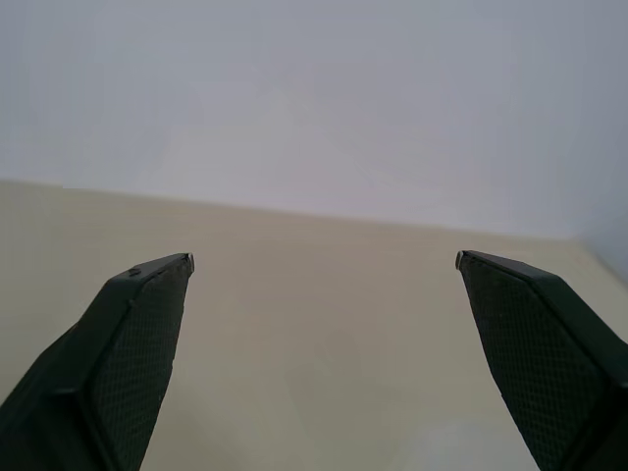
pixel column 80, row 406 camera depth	2.3 inches.
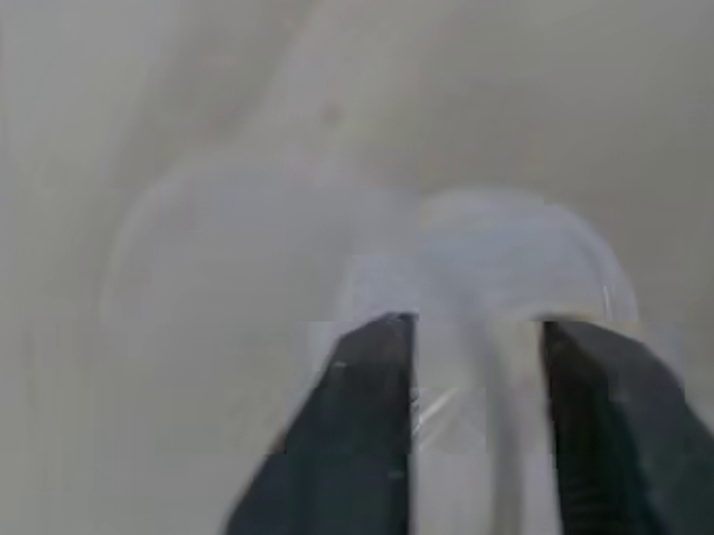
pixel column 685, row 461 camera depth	2.6 inches.
